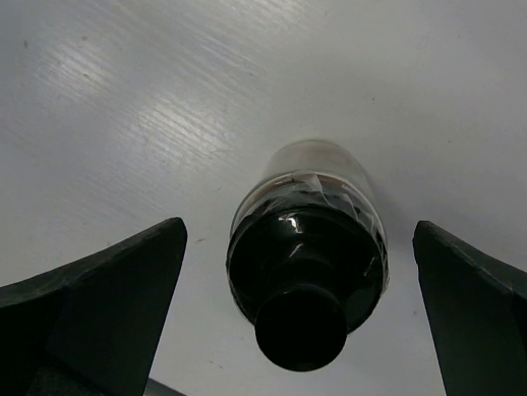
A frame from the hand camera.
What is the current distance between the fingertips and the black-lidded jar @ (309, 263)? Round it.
4 centimetres
